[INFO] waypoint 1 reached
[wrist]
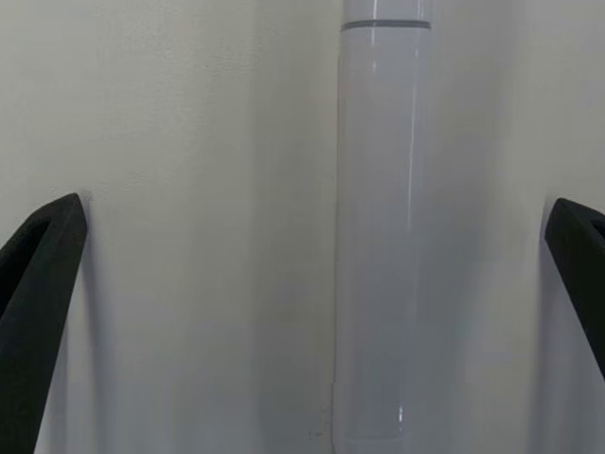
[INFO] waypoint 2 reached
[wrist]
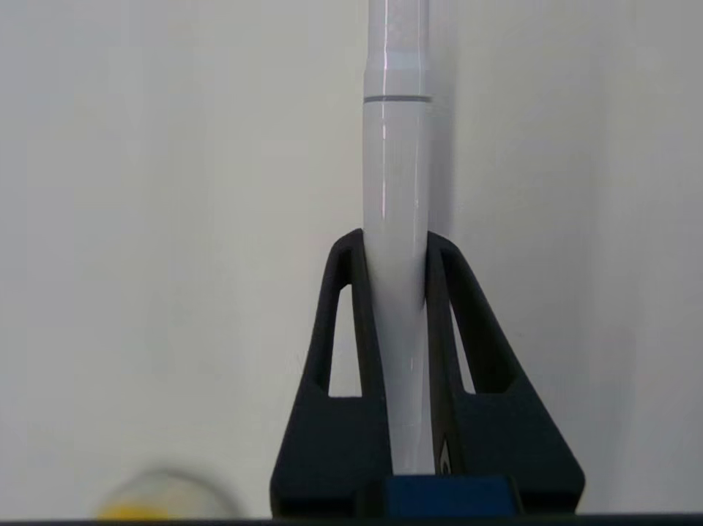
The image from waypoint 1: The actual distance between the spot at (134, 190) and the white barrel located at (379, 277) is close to 5.5 cm.
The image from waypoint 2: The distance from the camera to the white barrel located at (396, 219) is 12.2 cm.
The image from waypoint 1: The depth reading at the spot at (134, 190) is 13.0 cm.
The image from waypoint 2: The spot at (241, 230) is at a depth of 20.1 cm.
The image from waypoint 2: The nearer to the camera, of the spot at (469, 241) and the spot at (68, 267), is the spot at (469, 241).
